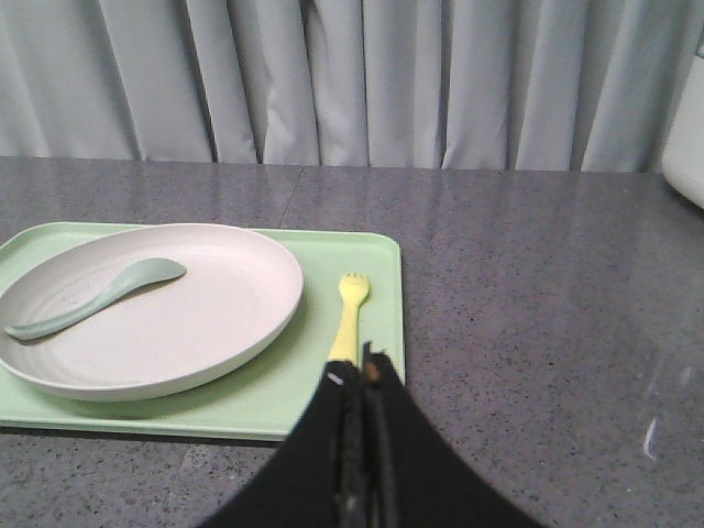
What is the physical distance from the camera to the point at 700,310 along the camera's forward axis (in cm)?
45.2

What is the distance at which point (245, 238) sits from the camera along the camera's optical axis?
498mm

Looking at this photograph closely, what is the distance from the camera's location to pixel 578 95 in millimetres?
699

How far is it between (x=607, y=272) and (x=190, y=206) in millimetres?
445

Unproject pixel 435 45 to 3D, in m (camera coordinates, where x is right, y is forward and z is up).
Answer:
(0.108, 0.677, 0.256)

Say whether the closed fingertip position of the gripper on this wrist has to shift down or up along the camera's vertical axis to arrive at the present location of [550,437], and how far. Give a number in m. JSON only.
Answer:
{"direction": "down", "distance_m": 0.081}

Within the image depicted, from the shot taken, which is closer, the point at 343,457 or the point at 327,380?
the point at 343,457

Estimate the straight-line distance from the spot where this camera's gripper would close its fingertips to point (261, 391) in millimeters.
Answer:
258

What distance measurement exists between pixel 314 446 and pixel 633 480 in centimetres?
29.5

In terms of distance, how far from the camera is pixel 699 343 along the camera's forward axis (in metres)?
0.413

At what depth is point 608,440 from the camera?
0.329m

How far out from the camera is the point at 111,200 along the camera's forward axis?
0.636 m

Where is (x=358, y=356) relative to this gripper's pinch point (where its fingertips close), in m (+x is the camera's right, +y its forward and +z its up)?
(0.004, 0.272, -0.044)

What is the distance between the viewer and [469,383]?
0.372 meters

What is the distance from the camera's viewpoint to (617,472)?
0.309 meters

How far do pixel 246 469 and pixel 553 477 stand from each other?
0.172 m

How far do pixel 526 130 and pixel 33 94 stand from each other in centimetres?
66.6

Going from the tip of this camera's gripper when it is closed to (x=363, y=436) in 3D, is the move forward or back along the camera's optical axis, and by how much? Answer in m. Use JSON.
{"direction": "back", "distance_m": 0.021}

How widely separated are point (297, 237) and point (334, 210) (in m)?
0.089

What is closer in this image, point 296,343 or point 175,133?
point 296,343

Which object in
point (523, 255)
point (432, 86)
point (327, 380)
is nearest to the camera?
point (327, 380)

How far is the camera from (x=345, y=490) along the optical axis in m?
0.071

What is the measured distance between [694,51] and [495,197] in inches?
11.49

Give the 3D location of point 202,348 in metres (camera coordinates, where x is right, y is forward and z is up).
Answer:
(-0.106, 0.396, -0.071)

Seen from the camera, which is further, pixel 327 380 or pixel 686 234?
pixel 686 234

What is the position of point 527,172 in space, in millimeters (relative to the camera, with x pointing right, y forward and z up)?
(245, 743, 108)

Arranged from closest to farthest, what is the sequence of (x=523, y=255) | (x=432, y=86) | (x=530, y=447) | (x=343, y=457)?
(x=343, y=457) < (x=530, y=447) < (x=523, y=255) < (x=432, y=86)
